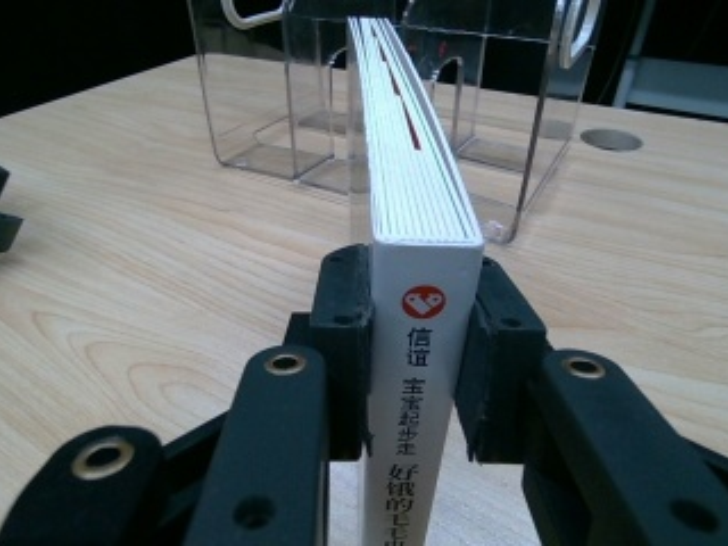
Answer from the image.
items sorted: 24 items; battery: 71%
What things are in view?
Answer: A book, a clear plastic holder, a wooden table and black gripper jaws
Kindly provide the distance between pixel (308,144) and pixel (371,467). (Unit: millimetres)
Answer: 288
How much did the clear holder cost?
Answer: I can't tell the clear holder's price from the photo.
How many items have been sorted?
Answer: 24 items
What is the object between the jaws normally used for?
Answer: Reading
